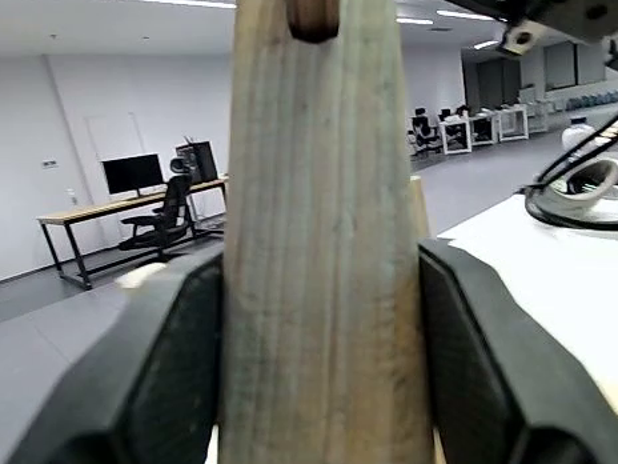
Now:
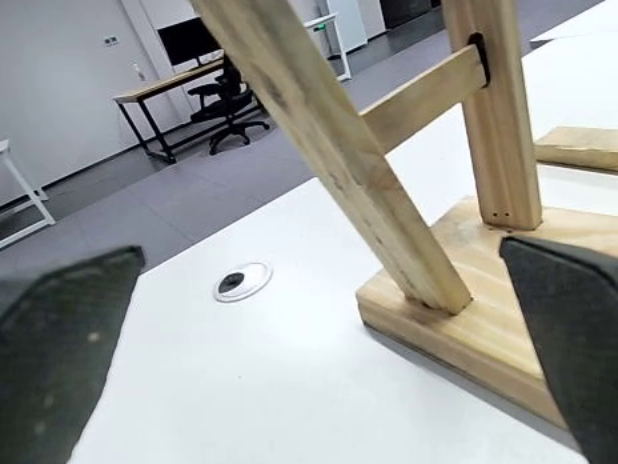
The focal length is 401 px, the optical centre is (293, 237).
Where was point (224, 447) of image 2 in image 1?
out of view
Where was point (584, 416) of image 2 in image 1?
on the gripper
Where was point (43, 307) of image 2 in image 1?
on the gripper
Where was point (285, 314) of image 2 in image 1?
out of view
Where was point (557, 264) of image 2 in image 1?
on the gripper
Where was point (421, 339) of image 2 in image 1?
out of view
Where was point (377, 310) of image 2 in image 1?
out of view
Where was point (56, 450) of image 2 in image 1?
on the gripper
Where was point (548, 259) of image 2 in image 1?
on the gripper
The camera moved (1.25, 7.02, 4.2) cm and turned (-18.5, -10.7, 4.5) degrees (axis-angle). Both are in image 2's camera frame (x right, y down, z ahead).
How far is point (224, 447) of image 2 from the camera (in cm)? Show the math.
In image 1: out of view, so can't triangulate
Depth by eye ≈ 24.8 cm
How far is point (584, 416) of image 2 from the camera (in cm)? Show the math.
In image 1: it moves with the camera, so can't triangulate
Depth by eye ≈ 7.1 cm
